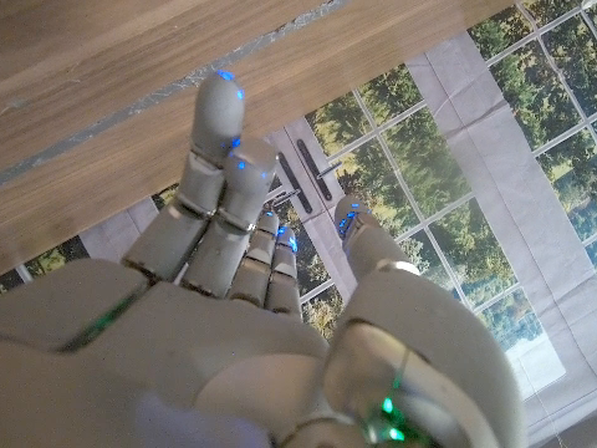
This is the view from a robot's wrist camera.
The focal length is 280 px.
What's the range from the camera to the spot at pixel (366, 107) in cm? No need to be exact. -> Approximately 56 cm.
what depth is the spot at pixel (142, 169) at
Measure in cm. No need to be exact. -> Around 41 cm.
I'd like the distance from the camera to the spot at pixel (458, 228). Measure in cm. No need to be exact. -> Its depth is about 56 cm.
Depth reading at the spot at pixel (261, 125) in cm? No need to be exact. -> Roughly 48 cm from the viewpoint.
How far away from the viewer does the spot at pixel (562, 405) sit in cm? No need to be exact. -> It's roughly 55 cm from the lens.
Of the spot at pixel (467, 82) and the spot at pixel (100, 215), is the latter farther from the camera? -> No
